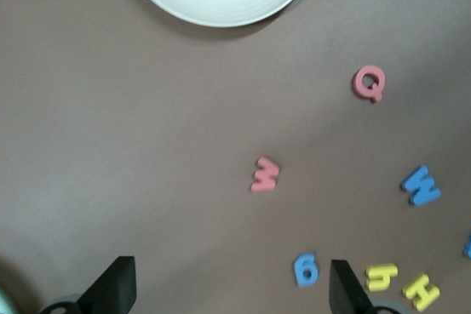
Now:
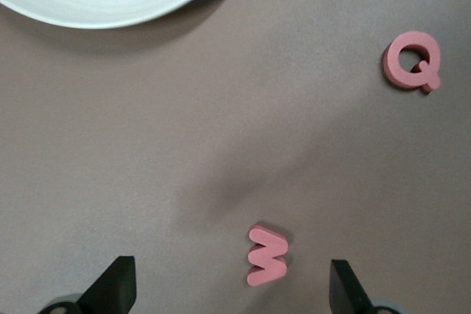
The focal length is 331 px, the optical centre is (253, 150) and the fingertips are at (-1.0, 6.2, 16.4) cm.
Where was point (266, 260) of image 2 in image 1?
[265, 178]
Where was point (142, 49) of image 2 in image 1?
[214, 40]
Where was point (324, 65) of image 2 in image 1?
[320, 74]
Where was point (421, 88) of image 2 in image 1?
[371, 98]
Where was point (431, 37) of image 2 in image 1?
[382, 70]
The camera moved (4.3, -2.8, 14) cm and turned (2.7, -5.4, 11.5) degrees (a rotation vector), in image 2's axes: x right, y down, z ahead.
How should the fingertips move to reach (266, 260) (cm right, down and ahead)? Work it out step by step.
Match in image 1: (265, 178)
Lens distortion: small
Without the rotation = (265, 178) rotated by (-2.7, 5.4, -11.5) degrees = (303, 188)
Parallax in y = 188 - 260 = -72 px
Pixels from centre = 188 - 150 = 38 px
Depth = (focal length * move down - pixels from centre * move ahead) / parallax = (331 * (-2.8) - 38 * 14) / (-72) = (-926.8 - 532) / (-72) = -1458.8 / (-72) = 20.3 cm
Right of the camera = (x - centre x) * depth / focal length = (266 - 253) * 20.3 / 331 = 0.8 cm
Down from the camera = (y - centre y) * depth / focal length = (260 - 150) * 20.3 / 331 = 6.7 cm
From the fingertips = (right, down, depth) - fingertips = (0.8, 6.7, 20.3) - (-1.0, 6.2, 16.4) = (1.8, 0.5, 3.9) cm
Between the fingers? no
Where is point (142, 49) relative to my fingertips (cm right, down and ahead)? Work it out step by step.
Match in image 1: (214, 40)
Lens distortion: small
Without the rotation = (214, 40) rotated by (-2.7, 5.4, -11.5) degrees = (226, 65)
Parallax in x = 226 - 142 = 84 px
Pixels from centre = 226 - 253 = -27 px
Depth = (focal length * move right - pixels from centre * move ahead) / parallax = (331 * 4.3 - (-27) * 14) / 84 = (1423.3 - (-378)) / 84 = 1801.3 / 84 = 21.4 cm
Right of the camera = (x - centre x) * depth / focal length = (142 - 253) * 21.4 / 331 = -7.2 cm
Down from the camera = (y - centre y) * depth / focal length = (49 - 150) * 21.4 / 331 = -6.5 cm
From the fingertips = (right, down, depth) - fingertips = (-7.2, -6.5, 21.4) - (-1.0, 6.2, 16.4) = (-6.2, -12.7, 5.0) cm
Between the fingers? no
